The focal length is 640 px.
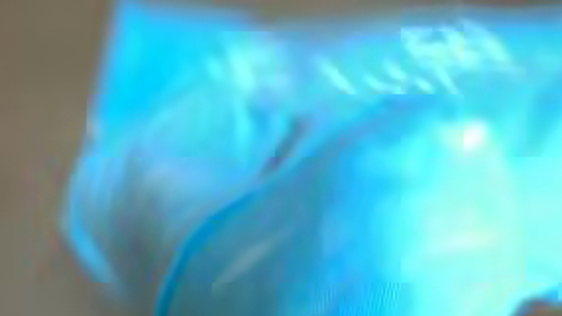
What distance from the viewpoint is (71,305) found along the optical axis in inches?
16.24

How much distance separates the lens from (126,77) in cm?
44.5

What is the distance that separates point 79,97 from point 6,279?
0.423ft

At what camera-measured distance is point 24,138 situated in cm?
42.9

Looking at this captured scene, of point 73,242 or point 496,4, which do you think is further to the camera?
point 496,4

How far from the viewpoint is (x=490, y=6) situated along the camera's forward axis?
48.6 centimetres

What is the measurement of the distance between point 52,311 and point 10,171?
9.6 centimetres

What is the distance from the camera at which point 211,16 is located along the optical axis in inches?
18.15

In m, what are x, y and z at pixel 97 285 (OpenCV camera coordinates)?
(-0.119, 0.083, 0.416)

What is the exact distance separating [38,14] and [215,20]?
0.12 metres

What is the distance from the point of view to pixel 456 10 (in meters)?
0.48

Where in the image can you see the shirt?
(472, 191)

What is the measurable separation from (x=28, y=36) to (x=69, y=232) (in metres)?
0.14

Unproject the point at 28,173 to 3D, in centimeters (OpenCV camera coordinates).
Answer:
(-16.9, 1.0, 42.5)

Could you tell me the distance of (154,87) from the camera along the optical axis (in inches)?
17.55

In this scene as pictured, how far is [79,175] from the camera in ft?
1.41
